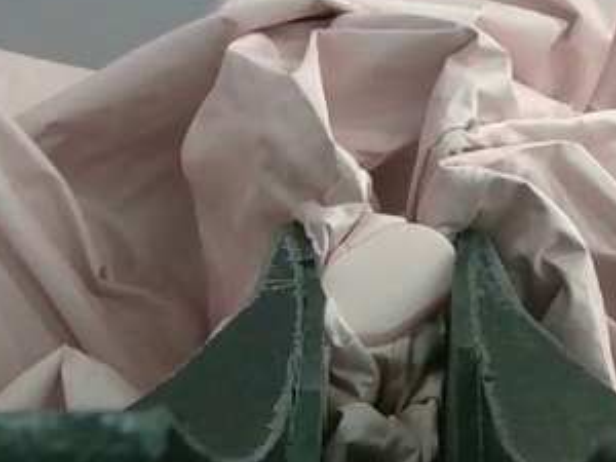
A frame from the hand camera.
Looking through the camera, the spot at [421, 19] is about seven inches away.
Between the spot at [247, 436] and the spot at [360, 66], the more distant from the lens is the spot at [360, 66].
The depth of the spot at [588, 11] is eight inches.
Looking through the camera, the spot at [120, 325] is about seven inches away.
The spot at [588, 11] and the spot at [189, 64] sit about four inches from each other.
In this image, the depth of the spot at [362, 89] is roughly seven inches.
In this image, the depth of the spot at [189, 64] is roughly seven inches.
